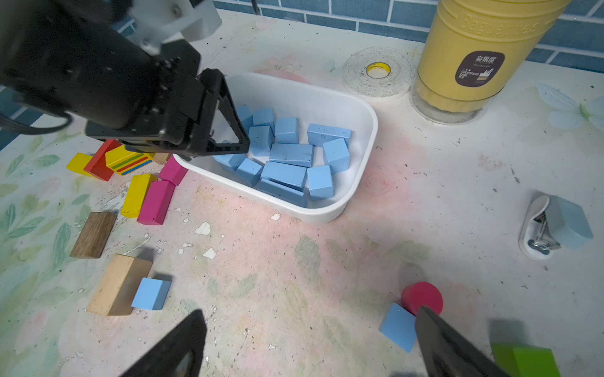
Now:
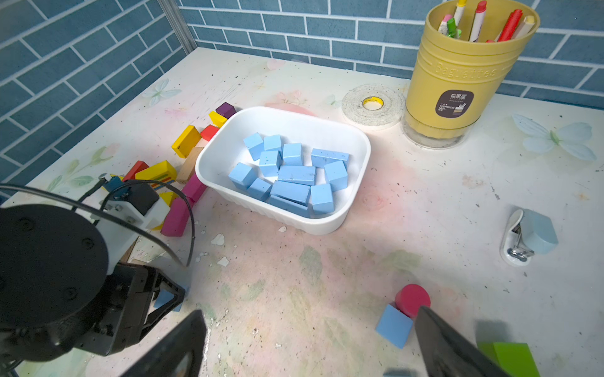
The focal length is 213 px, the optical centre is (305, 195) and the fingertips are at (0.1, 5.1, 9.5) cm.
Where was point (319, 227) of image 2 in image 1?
[317, 217]
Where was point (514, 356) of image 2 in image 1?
[535, 360]
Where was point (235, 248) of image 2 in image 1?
[223, 238]
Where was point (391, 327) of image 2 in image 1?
[397, 328]
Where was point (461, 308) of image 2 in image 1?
[474, 306]
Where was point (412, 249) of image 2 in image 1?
[420, 240]
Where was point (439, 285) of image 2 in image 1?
[450, 280]
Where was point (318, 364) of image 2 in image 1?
[316, 367]
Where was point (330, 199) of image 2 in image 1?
[330, 183]
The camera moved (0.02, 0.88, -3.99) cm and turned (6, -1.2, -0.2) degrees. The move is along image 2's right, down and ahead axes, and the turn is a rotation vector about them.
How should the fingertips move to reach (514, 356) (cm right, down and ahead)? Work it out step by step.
In image 1: (535, 360)
Lens distortion: small
With the camera's turn undone = (535, 360) rotated by (-6, 1.2, 0.2) degrees = (567, 405)
Disparity in x = 567 - 514 = 53 px
Pixels from centre = 567 - 305 = 262 px
Depth = (focal length · move right - pixels from centre · move ahead) / disparity = (213 · 0.02 - 262 · (-3.99)) / 53 = (4.26 - (-1045.38)) / 53 = 1049.64 / 53 = 19.8 cm
Right of the camera ≈ 19.6 cm
Down from the camera ≈ 14.1 cm
From the fingertips = (right, down, depth) - fingertips = (19.6, 14.1, 19.8) - (0.1, 5.1, 9.5) = (19.5, 9.0, 10.3) cm
Is that point where the fingertips would close? no
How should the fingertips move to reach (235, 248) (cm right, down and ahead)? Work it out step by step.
In image 1: (223, 238)
Lens distortion: small, but non-square pixels can throw off triangulation
Depth by eye ≈ 32.0 cm
Right of the camera ≈ -10.4 cm
Down from the camera ≈ 7.4 cm
From the fingertips = (right, down, depth) - fingertips = (-10.4, 7.4, 32.0) - (0.1, 5.1, 9.5) = (-10.5, 2.3, 22.5) cm
Is that point where the fingertips would close? no
